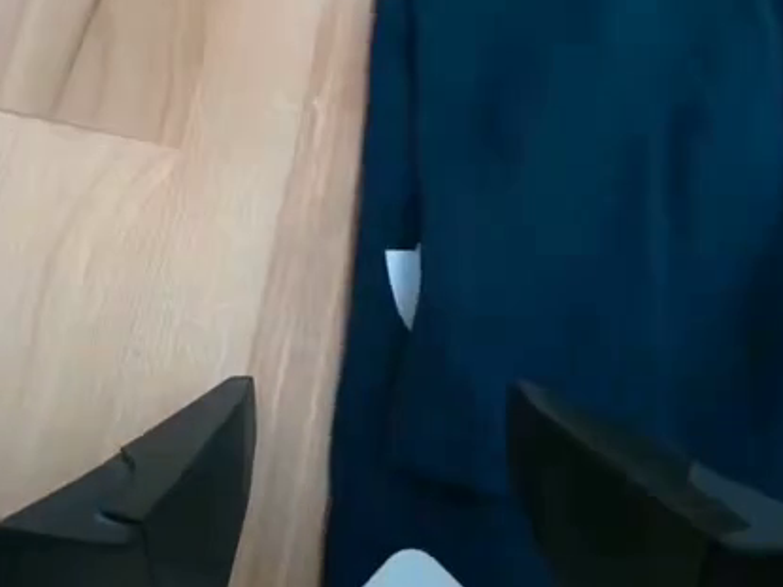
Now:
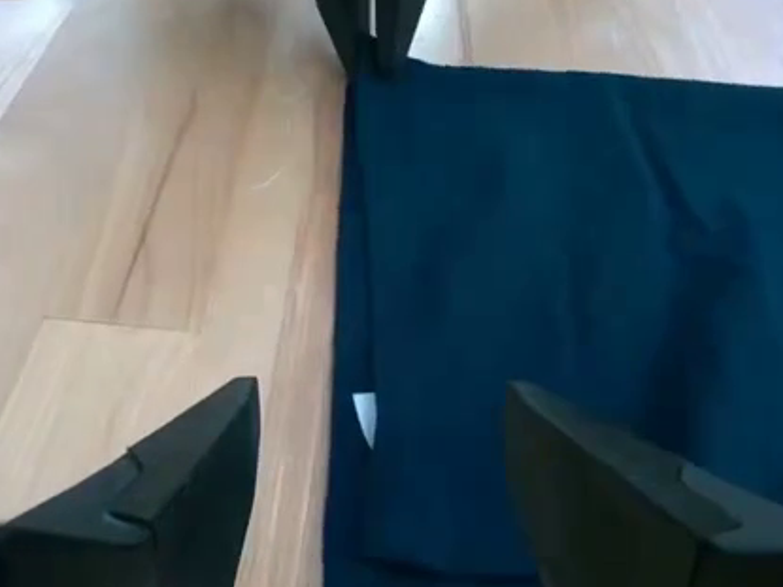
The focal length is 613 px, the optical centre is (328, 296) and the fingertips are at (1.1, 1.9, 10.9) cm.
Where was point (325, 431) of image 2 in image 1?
[346, 301]
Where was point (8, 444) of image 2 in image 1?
out of view
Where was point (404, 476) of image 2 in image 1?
[447, 378]
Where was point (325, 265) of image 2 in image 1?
[354, 72]
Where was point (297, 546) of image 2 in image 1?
[302, 454]
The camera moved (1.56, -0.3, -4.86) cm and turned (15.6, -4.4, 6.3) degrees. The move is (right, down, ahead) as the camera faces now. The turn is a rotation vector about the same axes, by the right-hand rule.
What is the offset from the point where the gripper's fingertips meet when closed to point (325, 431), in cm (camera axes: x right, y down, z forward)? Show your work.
Same point in image 1: (346, 301)
Lens distortion: small
Without the rotation = (346, 301) rotated by (-15.6, 4.4, -6.3) degrees = (405, 468)
Shift in x = 405 - 325 = 80 px
Pixels from centre = 405 - 328 = 77 px
Depth = (focal length × move right - pixels from centre × move ahead) / shift = (613 × 1.56 - 77 × (-4.86)) / 80 = (956.28 - (-374.22)) / 80 = 1330.5 / 80 = 16.6 cm
Right of the camera = (x - centre x) × depth / focal length = (325 - 328) × 16.6 / 613 = -0.1 cm
Down from the camera = (y - centre y) × depth / focal length = (431 - 296) × 16.6 / 613 = 3.7 cm
Offset = (right, down, depth) - fingertips = (-0.1, 3.7, 16.6) - (1.1, 1.9, 10.9) = (-1.2, 1.8, 5.7) cm
If I closed now, would that point be between the fingertips? no
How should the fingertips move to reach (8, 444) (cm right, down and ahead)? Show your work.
Same point in image 1: out of view, so can't triangulate
Estimated depth ≈ 15.5 cm
Right of the camera = (x - centre x) × depth / focal length = (8 - 328) × 15.5 / 613 = -8.1 cm
Down from the camera = (y - centre y) × depth / focal length = (444 - 296) × 15.5 / 613 = 3.7 cm
Offset = (right, down, depth) - fingertips = (-8.1, 3.7, 15.5) - (1.1, 1.9, 10.9) = (-9.2, 1.8, 4.6) cm
If I closed now, would that point be between the fingertips? no
